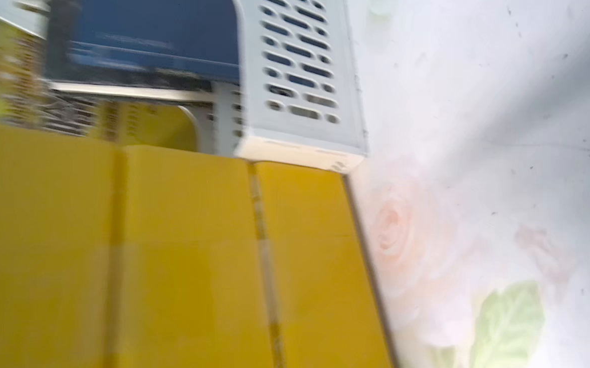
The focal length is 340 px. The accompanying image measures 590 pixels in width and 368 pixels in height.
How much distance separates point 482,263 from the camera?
0.15 metres

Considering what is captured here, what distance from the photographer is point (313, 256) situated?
209mm

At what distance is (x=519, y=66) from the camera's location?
15.0cm

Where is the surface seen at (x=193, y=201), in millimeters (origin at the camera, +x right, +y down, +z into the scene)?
(-54, 10, 195)

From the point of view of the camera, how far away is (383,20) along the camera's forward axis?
0.25m

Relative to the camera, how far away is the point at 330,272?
20.8 centimetres

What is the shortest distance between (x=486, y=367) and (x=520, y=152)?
0.318ft

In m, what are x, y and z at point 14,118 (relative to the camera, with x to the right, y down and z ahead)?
(-0.238, -0.050, 0.332)

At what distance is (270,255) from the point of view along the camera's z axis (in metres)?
0.20

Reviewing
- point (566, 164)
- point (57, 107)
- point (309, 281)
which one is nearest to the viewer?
point (566, 164)

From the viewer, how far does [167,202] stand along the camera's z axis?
7.42 inches

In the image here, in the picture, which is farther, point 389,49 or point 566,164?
point 389,49

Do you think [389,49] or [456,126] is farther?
[389,49]

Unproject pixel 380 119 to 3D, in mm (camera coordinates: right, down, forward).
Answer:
(63, -42, 241)

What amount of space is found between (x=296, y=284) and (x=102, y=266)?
3.74 inches

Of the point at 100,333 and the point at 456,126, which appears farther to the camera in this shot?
the point at 456,126

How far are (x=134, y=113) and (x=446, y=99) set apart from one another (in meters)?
0.32

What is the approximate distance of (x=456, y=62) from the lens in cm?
18.4

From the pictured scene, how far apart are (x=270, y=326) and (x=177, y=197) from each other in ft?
0.27

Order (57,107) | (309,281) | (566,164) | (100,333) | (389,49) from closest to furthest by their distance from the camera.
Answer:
(566,164) → (100,333) → (309,281) → (389,49) → (57,107)

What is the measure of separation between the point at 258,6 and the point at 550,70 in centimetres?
19.5

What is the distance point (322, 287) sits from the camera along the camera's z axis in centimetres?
19.9

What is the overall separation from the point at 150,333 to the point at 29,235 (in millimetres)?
64
